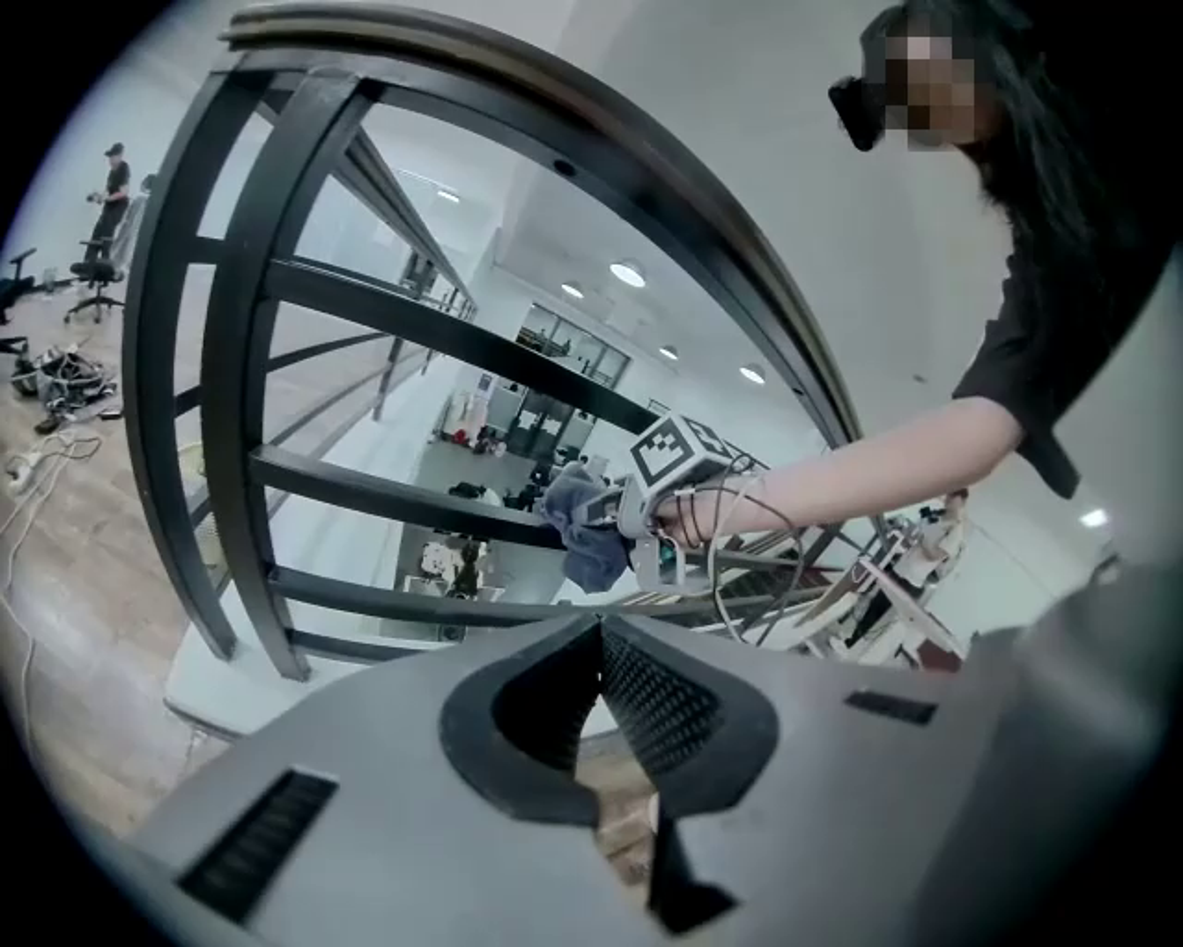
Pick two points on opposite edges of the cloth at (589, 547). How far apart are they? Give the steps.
Physical size ≈ 16.4 cm
Edge pixels: (562, 471), (605, 591)
Size in the image = √((605 - 562)² + (591 - 471)²) = 127 px
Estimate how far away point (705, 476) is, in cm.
25.4
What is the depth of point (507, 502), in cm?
567.3
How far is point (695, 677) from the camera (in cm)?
8.6
